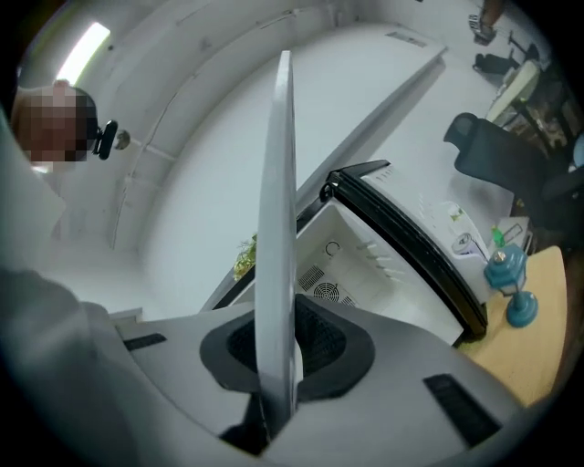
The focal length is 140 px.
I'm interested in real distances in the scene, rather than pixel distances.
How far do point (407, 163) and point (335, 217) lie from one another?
848 millimetres

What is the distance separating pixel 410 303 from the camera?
0.33 meters

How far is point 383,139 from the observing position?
0.74m

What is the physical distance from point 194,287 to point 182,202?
2.756 feet

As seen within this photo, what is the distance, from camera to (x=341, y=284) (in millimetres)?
416

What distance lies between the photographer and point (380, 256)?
263 mm

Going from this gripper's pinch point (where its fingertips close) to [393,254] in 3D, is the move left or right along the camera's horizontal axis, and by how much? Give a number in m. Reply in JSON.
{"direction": "right", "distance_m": 0.183}

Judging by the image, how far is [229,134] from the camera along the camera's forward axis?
105.0cm

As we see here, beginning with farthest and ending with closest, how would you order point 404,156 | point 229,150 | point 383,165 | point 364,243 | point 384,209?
point 229,150 > point 404,156 > point 383,165 > point 364,243 > point 384,209

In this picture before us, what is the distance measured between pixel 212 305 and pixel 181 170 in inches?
58.02

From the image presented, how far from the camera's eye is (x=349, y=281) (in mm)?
411

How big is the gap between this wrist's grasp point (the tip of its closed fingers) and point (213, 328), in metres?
0.06

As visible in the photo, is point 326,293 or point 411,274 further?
point 326,293

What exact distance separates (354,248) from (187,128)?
2114mm

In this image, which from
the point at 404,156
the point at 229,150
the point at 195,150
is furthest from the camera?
the point at 195,150

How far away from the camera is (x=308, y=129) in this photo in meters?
0.80

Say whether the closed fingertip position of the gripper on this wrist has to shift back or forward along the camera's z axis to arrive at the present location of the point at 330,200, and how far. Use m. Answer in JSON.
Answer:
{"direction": "forward", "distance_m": 0.149}

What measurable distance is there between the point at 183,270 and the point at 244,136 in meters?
1.30

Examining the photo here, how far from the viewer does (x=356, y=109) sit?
709 millimetres

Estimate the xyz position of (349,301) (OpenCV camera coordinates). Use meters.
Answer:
(0.181, 0.230, 0.400)

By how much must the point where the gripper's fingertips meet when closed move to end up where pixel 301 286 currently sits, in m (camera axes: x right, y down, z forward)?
(0.036, 0.138, 0.339)

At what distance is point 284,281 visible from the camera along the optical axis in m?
0.07

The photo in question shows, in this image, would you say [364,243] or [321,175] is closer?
[364,243]

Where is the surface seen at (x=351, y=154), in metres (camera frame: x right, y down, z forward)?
(0.383, -0.496, 0.795)

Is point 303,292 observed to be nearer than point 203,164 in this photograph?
Yes

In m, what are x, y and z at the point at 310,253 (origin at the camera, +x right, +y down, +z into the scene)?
(0.058, 0.075, 0.446)

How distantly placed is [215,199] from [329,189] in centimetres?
103.0
